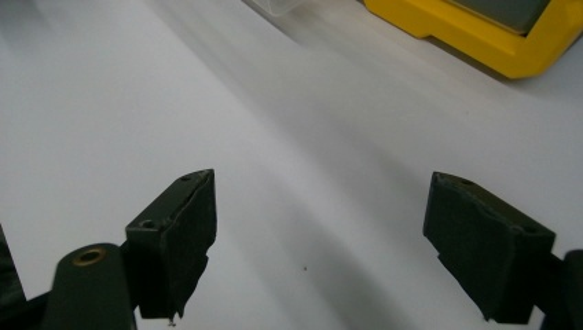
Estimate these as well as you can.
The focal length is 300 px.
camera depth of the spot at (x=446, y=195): 9.0 centimetres
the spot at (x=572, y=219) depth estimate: 14.2 centimetres
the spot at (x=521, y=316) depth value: 6.8 centimetres
